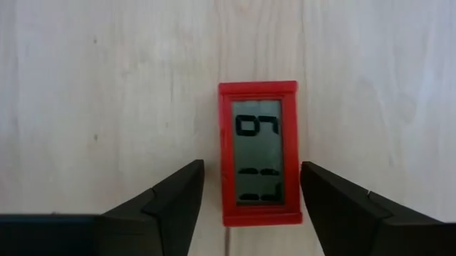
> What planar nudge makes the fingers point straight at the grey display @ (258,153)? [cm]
Move 0.2 cm right and 1.1 cm up.
